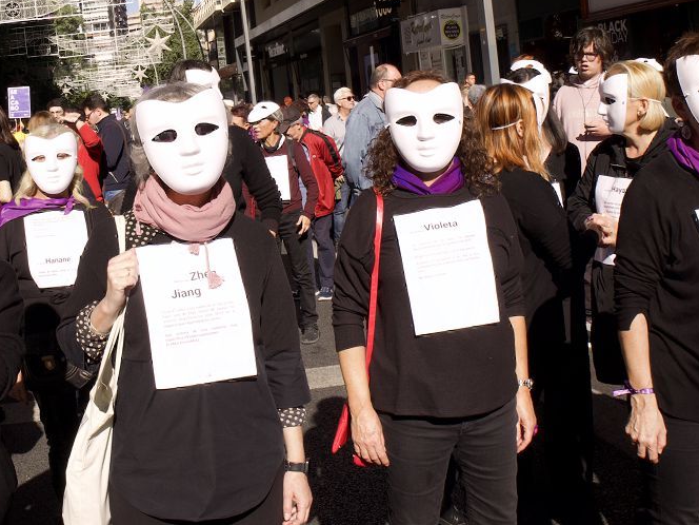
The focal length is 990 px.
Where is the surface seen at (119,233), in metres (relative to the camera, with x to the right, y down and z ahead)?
(-0.61, -0.08, 2.61)

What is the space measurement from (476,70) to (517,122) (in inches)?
654

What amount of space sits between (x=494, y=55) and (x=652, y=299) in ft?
20.4

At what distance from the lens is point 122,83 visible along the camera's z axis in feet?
214

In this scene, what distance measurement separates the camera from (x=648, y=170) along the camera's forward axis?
9.67 feet

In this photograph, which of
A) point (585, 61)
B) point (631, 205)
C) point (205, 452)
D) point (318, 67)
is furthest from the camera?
point (318, 67)

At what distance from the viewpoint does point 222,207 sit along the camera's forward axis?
8.45 feet

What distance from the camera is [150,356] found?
8.32 ft

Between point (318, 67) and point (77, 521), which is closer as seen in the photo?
point (77, 521)

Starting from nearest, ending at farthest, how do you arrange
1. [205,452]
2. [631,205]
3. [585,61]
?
[205,452] → [631,205] → [585,61]

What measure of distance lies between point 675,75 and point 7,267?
207cm

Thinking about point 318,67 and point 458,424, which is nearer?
point 458,424

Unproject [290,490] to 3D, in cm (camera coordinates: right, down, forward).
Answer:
(-16, 62, 270)

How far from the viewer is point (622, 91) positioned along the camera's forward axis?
153 inches

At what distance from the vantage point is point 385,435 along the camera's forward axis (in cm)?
304

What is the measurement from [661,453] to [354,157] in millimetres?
5344

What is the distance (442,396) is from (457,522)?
1.74 m

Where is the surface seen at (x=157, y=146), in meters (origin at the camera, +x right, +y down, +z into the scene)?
(-0.49, -0.29, 2.48)

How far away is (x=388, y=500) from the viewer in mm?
3088

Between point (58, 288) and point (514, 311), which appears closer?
point (514, 311)

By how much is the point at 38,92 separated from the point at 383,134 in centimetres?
4383

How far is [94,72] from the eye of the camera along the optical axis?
61.3 metres

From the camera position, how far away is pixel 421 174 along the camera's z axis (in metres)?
3.04
